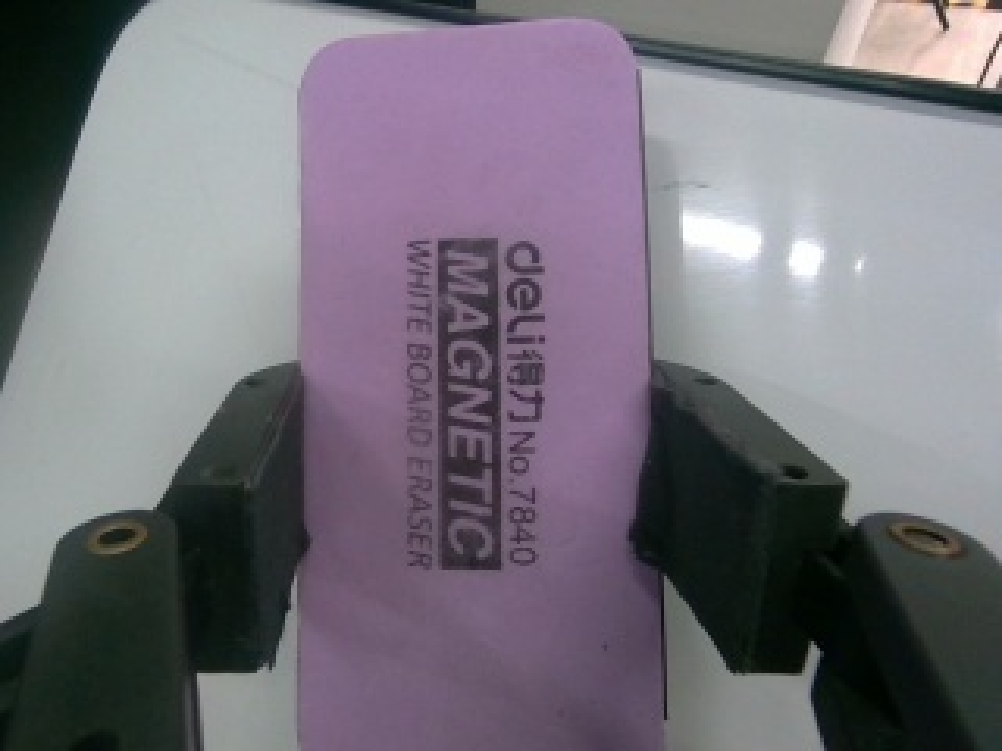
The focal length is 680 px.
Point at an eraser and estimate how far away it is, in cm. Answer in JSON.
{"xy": [480, 605], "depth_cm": 9.3}
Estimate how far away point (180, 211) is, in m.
0.17
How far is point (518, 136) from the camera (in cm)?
9.4
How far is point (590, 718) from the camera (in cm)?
9.0
